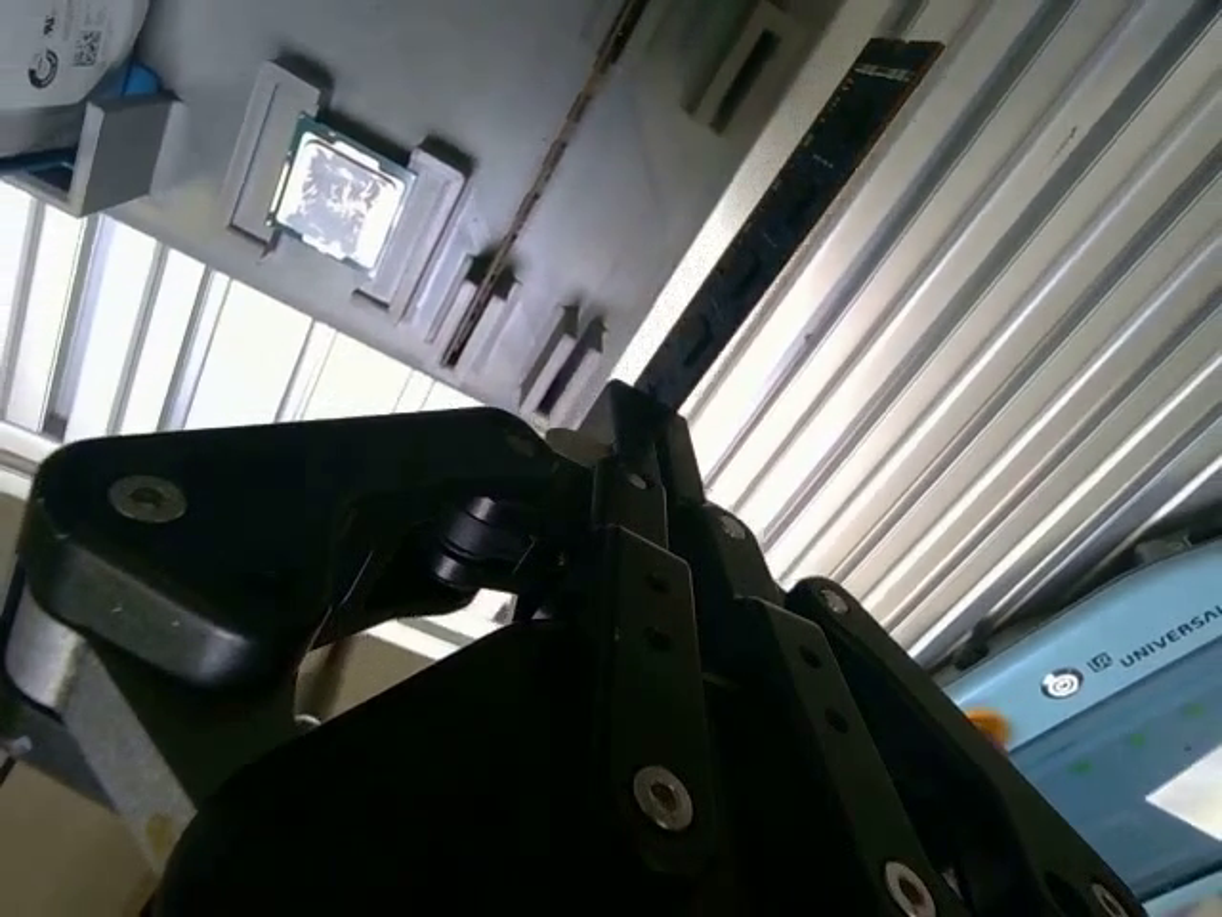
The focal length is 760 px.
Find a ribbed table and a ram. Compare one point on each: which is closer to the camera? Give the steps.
Ribbed table: pixel (1033, 285), depth ~ 27.0 cm
Ram: pixel (793, 213), depth ~ 13.7 cm
Depths: 13.7 < 27.0
Answer: ram
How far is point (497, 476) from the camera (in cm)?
10.1
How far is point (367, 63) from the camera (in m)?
0.224
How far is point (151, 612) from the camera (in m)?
0.066
